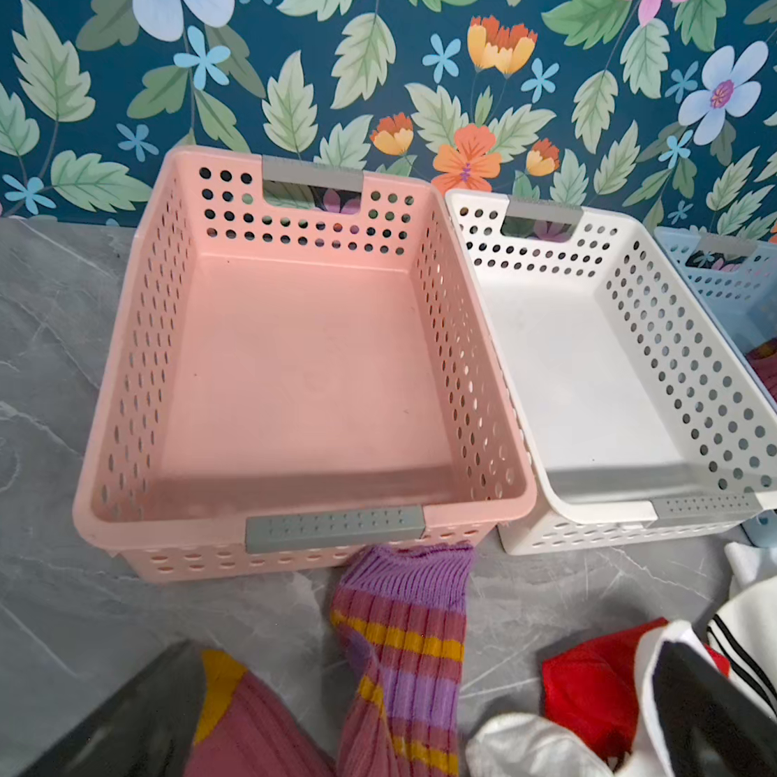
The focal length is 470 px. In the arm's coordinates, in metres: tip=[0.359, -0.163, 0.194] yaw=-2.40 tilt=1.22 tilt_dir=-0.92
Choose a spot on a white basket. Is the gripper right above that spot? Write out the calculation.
White basket: at (662, 445)
Where the gripper would land: (355, 762)
Offset right in the picture ≈ 0.247 m
Offset up in the picture ≈ 0.224 m
Picture right, in the arm's axes = (cos(yaw), sin(yaw)) = (cos(-2.40), sin(-2.40)) = (-0.737, -0.675)
Picture up, in the arm's axes = (-sin(yaw), cos(yaw)) = (0.675, -0.737)
Move = offset right * picture right + offset up * picture up = 0.247 * (-0.737, -0.675) + 0.224 * (0.675, -0.737) = (-0.031, -0.332) m
New position = tip + move = (0.359, -0.163) + (-0.031, -0.332) = (0.328, -0.495) m
Length of the move = sqrt((-0.031)^2 + (-0.332)^2) = 0.333 m
Lined up (within 0.02 m)? 0.333 >= 0.02, so no
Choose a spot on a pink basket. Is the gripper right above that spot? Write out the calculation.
Pink basket: at (304, 422)
Where the gripper would land: (355, 762)
Offset right in the picture ≈ -0.054 m
Offset up in the picture ≈ 0.185 m
Picture right, in the arm's axes = (cos(yaw), sin(yaw)) = (cos(-2.40), sin(-2.40)) = (-0.737, -0.675)
Picture up, in the arm's axes = (-sin(yaw), cos(yaw)) = (0.675, -0.737)
Move = offset right * picture right + offset up * picture up = -0.054 * (-0.737, -0.675) + 0.185 * (0.675, -0.737) = (0.165, -0.100) m
New position = tip + move = (0.359, -0.163) + (0.165, -0.100) = (0.524, -0.263) m
Length of the move = sqrt(0.165^2 + (-0.100)^2) = 0.193 m
Lined up (within 0.02 m)? 0.193 >= 0.02, so no
